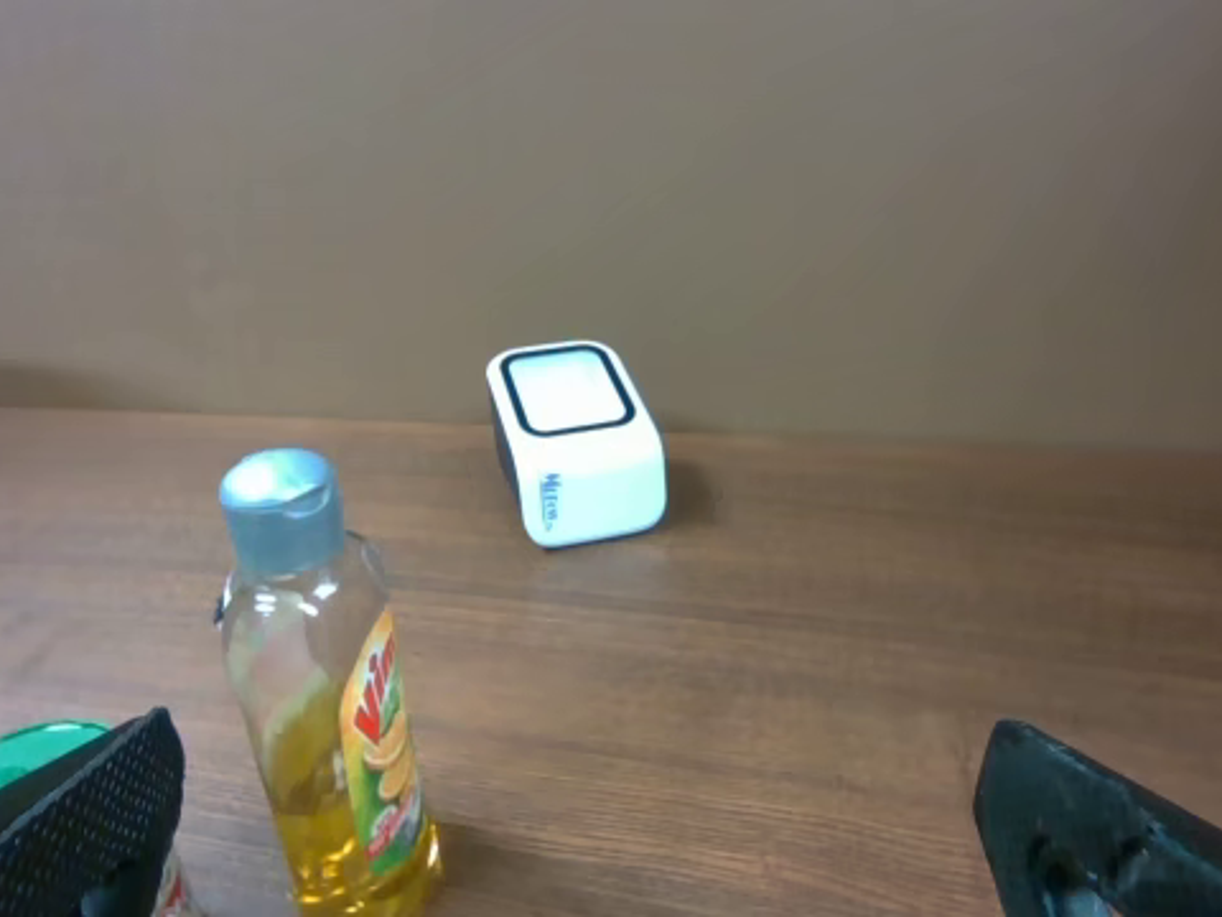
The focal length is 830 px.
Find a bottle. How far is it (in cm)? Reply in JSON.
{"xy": [309, 625], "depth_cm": 22.6}
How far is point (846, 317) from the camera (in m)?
0.569
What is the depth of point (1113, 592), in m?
0.427
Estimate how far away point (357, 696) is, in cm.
23.6
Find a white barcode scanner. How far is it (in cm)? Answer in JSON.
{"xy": [579, 441], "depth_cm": 48.3}
